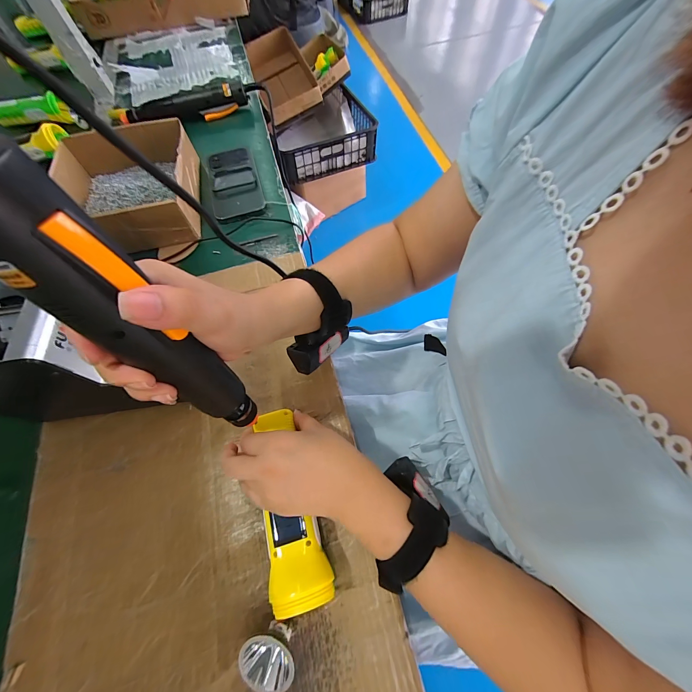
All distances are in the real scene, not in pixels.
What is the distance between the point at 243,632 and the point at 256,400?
204 mm

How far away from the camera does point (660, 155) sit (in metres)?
0.138

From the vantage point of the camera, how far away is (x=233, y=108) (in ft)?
1.918

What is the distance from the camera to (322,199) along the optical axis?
1276 mm

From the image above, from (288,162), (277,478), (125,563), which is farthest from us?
(288,162)

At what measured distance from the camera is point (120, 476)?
1.050 feet

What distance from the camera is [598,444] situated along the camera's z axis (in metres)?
0.143

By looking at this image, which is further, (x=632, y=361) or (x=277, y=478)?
(x=277, y=478)

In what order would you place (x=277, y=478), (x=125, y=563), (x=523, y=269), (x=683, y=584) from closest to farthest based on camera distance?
(x=683, y=584) < (x=523, y=269) < (x=277, y=478) < (x=125, y=563)

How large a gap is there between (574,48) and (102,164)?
66.1 cm

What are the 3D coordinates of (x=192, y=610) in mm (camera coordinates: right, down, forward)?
(-137, 235, 269)

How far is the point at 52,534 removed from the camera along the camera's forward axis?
0.969 feet

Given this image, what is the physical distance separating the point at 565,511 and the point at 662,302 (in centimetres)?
10.6

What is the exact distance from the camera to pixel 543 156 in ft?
0.585

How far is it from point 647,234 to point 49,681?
0.524 meters

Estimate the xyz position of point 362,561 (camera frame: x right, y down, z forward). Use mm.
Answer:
(16, 200, 280)

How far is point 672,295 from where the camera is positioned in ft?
0.437

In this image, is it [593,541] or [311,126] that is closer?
[593,541]

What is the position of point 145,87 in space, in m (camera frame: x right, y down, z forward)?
(-0.433, -0.558, 0.652)

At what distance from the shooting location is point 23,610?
272 millimetres

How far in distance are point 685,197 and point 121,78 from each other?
0.986 meters

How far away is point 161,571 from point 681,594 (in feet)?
1.190

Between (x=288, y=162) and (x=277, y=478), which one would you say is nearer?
(x=277, y=478)
